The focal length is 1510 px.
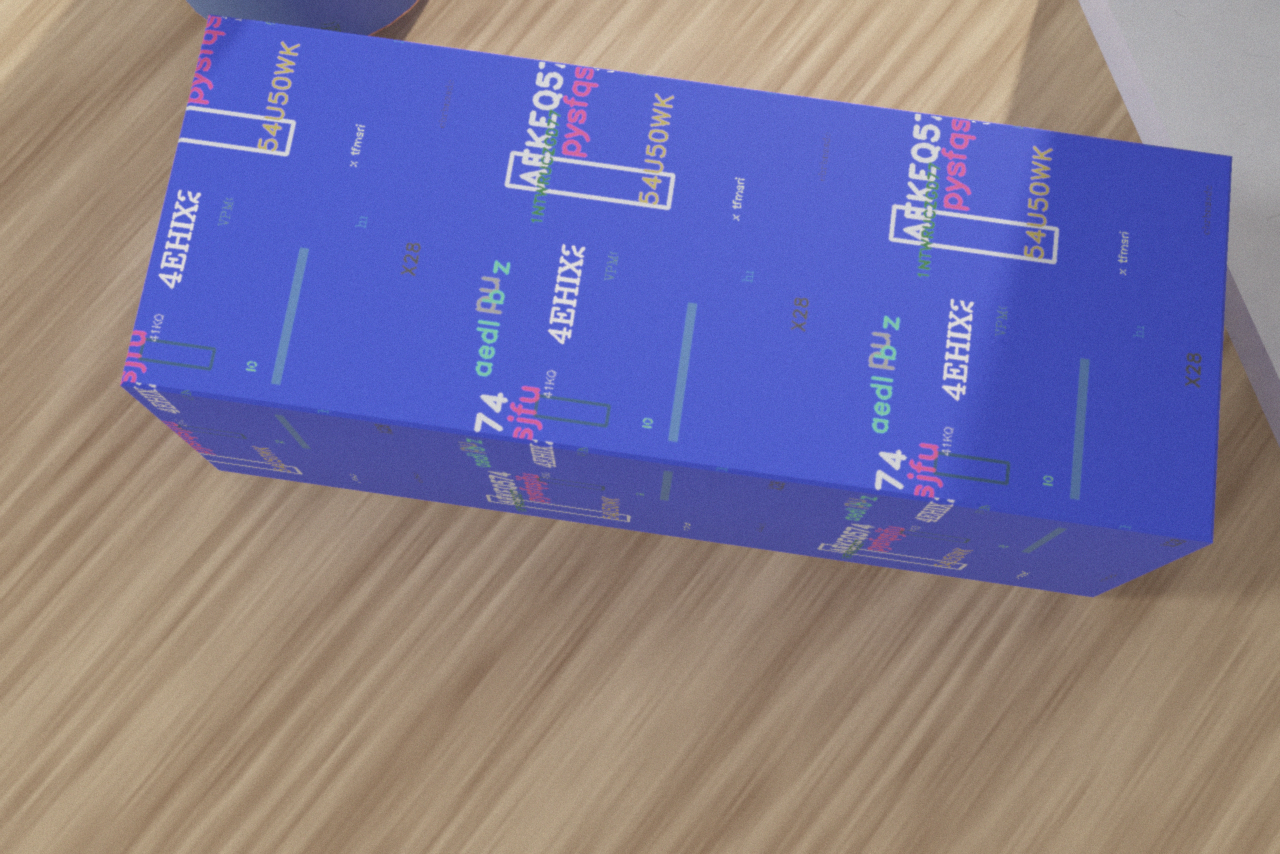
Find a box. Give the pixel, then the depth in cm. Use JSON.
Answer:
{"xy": [690, 309], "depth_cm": 28.2}

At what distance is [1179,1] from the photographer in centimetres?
36.7

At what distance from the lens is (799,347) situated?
0.922 ft

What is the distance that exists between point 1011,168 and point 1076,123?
0.093 metres

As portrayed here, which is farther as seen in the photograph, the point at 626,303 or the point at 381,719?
the point at 381,719

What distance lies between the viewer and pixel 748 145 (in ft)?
0.954

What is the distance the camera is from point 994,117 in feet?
1.223

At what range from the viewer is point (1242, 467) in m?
0.352

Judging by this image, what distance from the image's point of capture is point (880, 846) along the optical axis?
12.96 inches

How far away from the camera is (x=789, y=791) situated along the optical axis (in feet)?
1.089

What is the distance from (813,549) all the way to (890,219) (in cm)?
8.3

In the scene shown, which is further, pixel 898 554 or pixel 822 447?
pixel 898 554

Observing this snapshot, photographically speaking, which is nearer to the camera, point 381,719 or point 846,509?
point 846,509

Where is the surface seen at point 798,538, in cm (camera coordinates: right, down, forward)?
(3.4, 2.4, 32.6)

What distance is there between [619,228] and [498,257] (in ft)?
0.077

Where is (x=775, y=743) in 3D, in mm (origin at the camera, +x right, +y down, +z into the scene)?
(30, 70, 334)

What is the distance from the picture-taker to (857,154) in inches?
11.44
